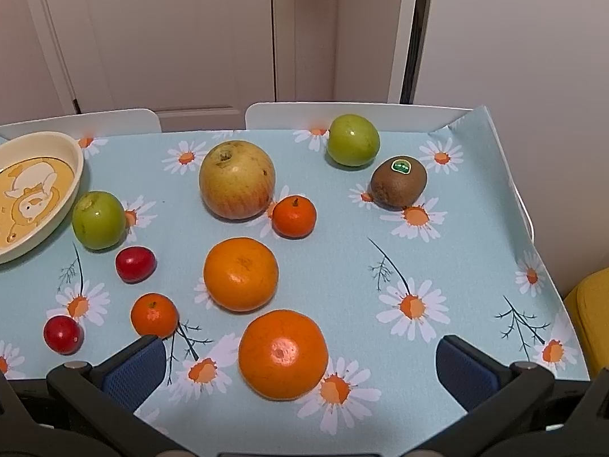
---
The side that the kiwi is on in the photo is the right.
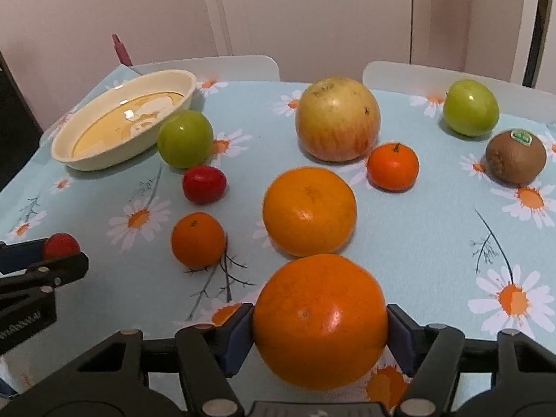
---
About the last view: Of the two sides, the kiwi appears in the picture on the right.
